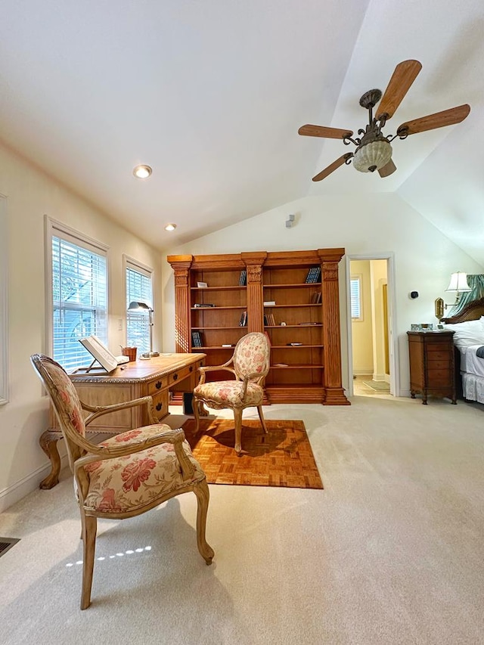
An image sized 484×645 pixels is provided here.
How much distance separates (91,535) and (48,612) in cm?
31

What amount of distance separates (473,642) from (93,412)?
75.4 inches

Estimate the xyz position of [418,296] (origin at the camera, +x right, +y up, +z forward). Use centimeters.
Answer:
(268, 40, 418)

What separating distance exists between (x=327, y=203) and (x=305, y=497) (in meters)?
4.01

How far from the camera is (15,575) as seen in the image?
1.24 m

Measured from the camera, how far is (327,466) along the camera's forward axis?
84.7 inches

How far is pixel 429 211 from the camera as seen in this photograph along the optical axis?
3984mm

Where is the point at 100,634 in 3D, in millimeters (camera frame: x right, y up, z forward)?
(-507, -1120, 993)

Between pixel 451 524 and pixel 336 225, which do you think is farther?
pixel 336 225

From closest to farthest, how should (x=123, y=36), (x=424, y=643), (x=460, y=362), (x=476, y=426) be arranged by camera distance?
(x=424, y=643) → (x=123, y=36) → (x=476, y=426) → (x=460, y=362)

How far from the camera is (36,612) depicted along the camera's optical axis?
1.08m

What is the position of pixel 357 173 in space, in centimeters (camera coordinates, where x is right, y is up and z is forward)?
(153, 197, 365)

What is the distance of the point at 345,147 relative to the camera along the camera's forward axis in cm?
312

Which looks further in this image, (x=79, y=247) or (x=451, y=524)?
(x=79, y=247)

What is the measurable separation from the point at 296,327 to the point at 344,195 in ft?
7.19

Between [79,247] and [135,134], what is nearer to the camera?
[135,134]

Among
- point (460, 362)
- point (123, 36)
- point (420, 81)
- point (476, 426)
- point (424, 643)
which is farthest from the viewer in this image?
point (460, 362)

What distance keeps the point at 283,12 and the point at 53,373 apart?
2.25 meters

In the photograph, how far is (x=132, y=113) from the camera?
1.91 meters

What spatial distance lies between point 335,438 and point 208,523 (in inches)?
61.1

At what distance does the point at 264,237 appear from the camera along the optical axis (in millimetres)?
4344

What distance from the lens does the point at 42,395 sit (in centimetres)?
200

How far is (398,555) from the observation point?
132 cm
